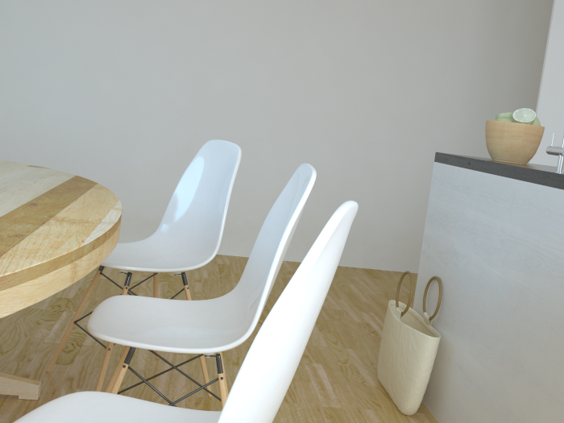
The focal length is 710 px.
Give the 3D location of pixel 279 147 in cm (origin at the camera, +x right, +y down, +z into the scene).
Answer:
(-2, -45, 505)

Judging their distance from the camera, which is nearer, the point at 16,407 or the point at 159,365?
the point at 16,407

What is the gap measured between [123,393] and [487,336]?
1.24 meters

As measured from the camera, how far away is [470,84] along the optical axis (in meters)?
5.15

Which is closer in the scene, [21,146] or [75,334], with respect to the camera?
[75,334]

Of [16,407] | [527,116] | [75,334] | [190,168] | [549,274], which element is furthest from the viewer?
[75,334]

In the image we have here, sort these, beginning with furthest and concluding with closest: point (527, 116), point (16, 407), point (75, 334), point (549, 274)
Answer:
point (75, 334) > point (527, 116) > point (16, 407) > point (549, 274)

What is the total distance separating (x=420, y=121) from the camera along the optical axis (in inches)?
202

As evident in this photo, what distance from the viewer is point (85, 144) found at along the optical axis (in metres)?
4.88

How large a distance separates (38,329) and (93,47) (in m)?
2.39

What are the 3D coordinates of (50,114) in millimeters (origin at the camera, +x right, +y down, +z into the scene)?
(-1565, -659, 4831)

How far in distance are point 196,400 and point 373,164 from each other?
2.98m

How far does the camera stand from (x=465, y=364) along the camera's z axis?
93.8 inches

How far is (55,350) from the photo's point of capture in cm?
281

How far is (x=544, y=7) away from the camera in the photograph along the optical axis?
513 cm

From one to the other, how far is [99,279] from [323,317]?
1.26 metres

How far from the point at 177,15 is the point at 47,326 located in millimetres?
2544

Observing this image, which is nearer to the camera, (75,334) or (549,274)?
(549,274)

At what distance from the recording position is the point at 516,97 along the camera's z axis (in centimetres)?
520

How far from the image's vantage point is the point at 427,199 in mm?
5231

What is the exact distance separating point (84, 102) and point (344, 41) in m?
1.85

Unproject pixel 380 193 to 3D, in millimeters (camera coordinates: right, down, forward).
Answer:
(719, -129, 5183)

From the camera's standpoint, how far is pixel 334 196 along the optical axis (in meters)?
5.14
